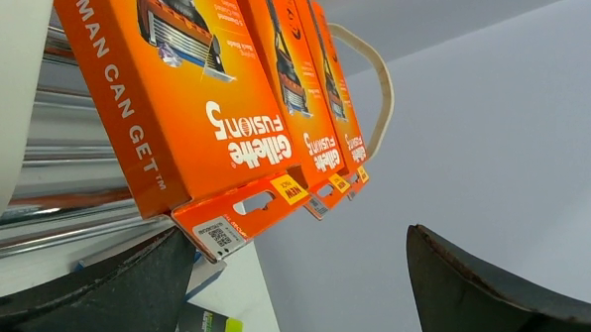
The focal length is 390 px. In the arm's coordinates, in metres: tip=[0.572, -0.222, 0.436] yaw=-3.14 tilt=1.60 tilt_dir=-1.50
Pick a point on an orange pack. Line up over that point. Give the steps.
Orange pack: at (151, 16)
Going straight down, the gripper lands at: (248, 244)
Offset right in the image ~ -0.078 m
Offset up in the image ~ 0.055 m
Image right, in the arm's axes = (cos(yaw), sin(yaw)) = (cos(-3.14), sin(-3.14)) = (-1.000, -0.002)
Image up, in the arm's axes = (-sin(yaw), cos(yaw)) = (0.002, -1.000)
Move = offset right * image right + offset up * image up = -0.078 * (-1.000, -0.002) + 0.055 * (0.002, -1.000) = (0.078, -0.055) m
New position = tip + move = (0.572, -0.222) + (0.078, -0.055) = (0.650, -0.277) m
Length of the move = sqrt(0.078**2 + (-0.055)**2) = 0.095 m
Lined up before moving (within 0.02 m)? 0.095 >= 0.02, so no
